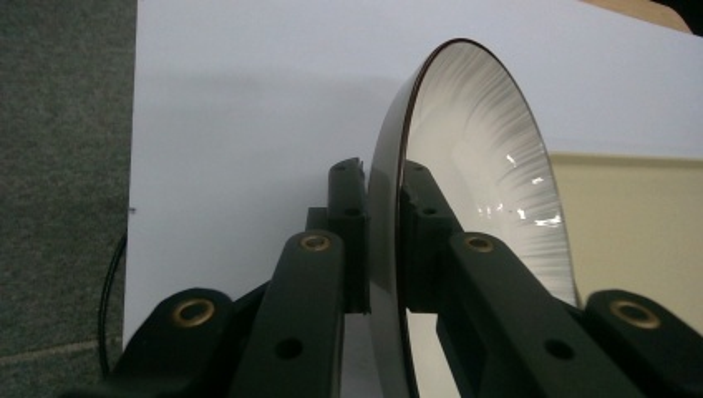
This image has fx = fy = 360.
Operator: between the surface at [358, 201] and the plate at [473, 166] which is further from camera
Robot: the plate at [473, 166]
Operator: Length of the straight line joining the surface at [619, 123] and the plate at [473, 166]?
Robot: around 9.3 inches
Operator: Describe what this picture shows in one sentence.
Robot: A black gripper holds a shiny white dish with a dark rim on its side above a white surface, with a pale yellowish object to the right and grey carpet to the left.
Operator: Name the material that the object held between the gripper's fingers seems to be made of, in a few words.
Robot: Glazed ceramic
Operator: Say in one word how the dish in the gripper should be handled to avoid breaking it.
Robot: Gently
